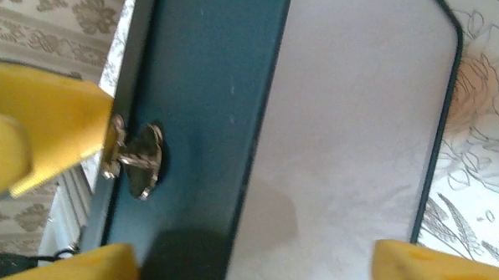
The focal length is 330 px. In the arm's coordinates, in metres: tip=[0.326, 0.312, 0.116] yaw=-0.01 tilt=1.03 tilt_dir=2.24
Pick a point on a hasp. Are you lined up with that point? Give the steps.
Hasp: at (137, 158)
Spot straight below the gripper: (254, 257)
Error right in the image ≈ -0.017 m
Error up in the image ≈ 0.027 m
Image right, in the arm's axes = (cos(yaw), sin(yaw)) = (cos(-0.01), sin(-0.01)) = (1.000, -0.010)
Image up, in the arm's axes = (-sin(yaw), cos(yaw)) = (0.010, 1.000)
Move = error right × image right + error up × image up = -0.017 × (1.000, -0.010) + 0.027 × (0.010, 1.000) = (-0.017, 0.027) m
Target = tip + move = (0.326, 0.312) + (-0.017, 0.027) = (0.309, 0.339) m
Length of the move = √((-0.017)² + 0.027²) = 0.032 m
Lined up (within 0.02 m)? 0.032 ≥ 0.02, so no
